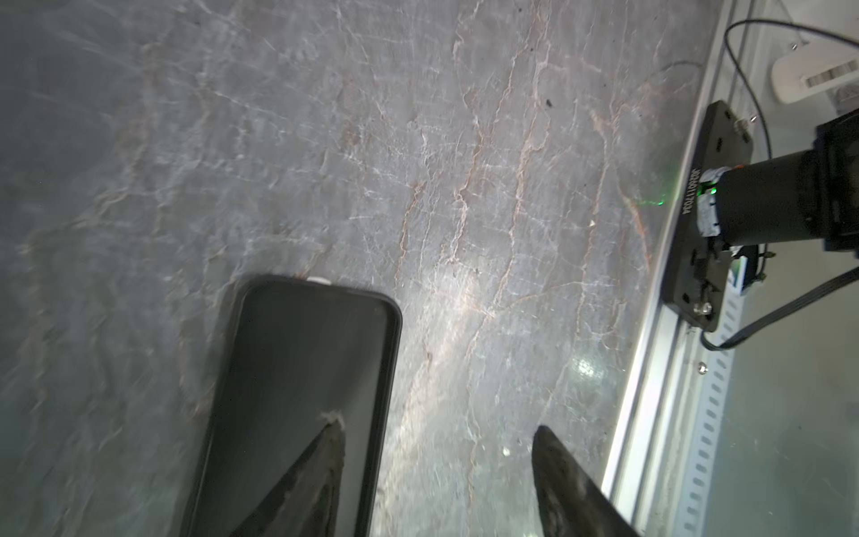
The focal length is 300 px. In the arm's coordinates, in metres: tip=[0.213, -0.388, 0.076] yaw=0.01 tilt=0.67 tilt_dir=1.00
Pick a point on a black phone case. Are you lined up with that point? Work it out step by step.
Black phone case: at (298, 363)
Spot straight below the gripper: (385, 381)
Gap right in the picture ~ -0.042 m
Gap up in the picture ~ 0.011 m
Picture right, in the arm's axes = (cos(yaw), sin(yaw)) = (cos(0.01), sin(0.01)) = (1.000, 0.010)
Picture up, in the arm's axes = (-sin(yaw), cos(yaw)) = (-0.010, 1.000)
Move = gap right * picture right + gap up * picture up = -0.042 * (1.000, 0.010) + 0.011 * (-0.010, 1.000) = (-0.042, 0.011) m
New position = tip + move = (0.213, -0.388) + (-0.042, 0.011) = (0.171, -0.377) m
Distance to move = sqrt((-0.042)**2 + 0.011**2) = 0.043 m
Lined up (within 0.02 m)? 0.043 >= 0.02, so no
